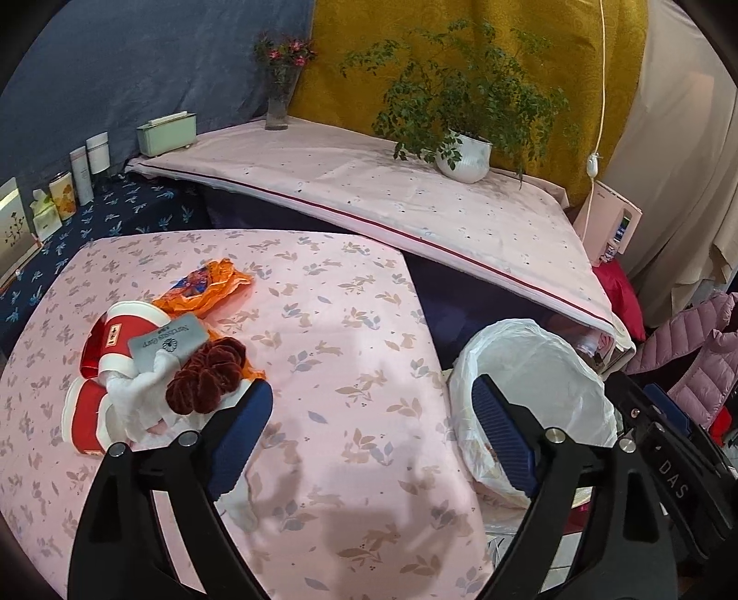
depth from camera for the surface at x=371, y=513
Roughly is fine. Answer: 18 centimeters
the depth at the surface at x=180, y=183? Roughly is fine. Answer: 62 centimeters
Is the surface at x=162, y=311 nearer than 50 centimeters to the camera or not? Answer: Yes
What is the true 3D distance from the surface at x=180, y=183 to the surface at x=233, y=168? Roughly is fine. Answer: 25 centimeters
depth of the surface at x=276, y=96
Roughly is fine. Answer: 88 centimeters
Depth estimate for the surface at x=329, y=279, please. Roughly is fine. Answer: 39 centimeters
